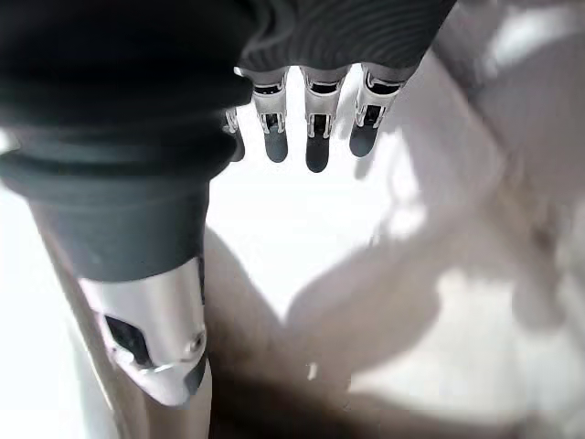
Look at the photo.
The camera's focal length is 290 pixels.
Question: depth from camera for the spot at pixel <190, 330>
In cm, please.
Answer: approximately 7.8 cm

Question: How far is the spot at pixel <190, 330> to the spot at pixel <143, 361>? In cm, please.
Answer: approximately 1.4 cm

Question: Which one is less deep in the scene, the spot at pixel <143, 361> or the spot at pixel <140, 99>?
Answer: the spot at pixel <140, 99>

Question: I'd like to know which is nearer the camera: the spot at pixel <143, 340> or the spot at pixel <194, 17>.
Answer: the spot at pixel <194, 17>

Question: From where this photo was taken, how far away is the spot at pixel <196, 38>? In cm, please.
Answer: approximately 4.9 cm

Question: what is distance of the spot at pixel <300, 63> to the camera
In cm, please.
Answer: approximately 8.3 cm

